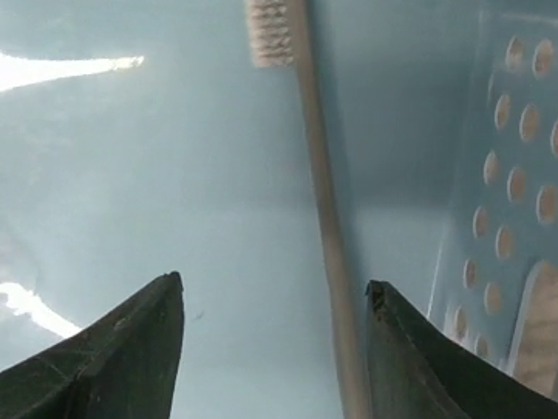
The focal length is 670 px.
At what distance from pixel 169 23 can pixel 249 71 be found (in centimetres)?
2.5

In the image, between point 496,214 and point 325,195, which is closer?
point 496,214

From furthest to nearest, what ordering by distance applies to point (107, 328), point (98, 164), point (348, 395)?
point (348, 395)
point (98, 164)
point (107, 328)

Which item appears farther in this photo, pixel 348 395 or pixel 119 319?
pixel 348 395

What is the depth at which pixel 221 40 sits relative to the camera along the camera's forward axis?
0.18m

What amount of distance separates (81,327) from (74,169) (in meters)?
0.05

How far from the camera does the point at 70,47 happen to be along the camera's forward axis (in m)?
0.18

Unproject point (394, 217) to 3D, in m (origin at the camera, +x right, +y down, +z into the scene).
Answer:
(0.034, 0.002, 0.197)

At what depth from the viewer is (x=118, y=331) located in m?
0.11

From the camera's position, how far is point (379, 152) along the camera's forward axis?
0.19m

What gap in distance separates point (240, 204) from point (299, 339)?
0.05 meters

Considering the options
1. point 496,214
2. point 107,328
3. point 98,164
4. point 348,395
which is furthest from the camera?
point 348,395

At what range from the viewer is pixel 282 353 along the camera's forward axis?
0.21m

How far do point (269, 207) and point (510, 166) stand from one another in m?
0.07

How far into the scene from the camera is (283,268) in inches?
7.92

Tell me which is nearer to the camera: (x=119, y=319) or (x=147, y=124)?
(x=119, y=319)

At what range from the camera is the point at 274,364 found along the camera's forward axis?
0.21 meters

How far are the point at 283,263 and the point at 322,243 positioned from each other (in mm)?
13

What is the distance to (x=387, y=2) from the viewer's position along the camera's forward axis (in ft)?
0.58

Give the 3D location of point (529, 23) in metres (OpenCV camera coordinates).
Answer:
(0.059, -0.044, 0.156)

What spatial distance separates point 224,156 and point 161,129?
0.02m

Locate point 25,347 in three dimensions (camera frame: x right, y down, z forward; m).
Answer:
(-0.077, 0.042, 0.206)

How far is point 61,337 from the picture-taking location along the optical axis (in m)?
0.21
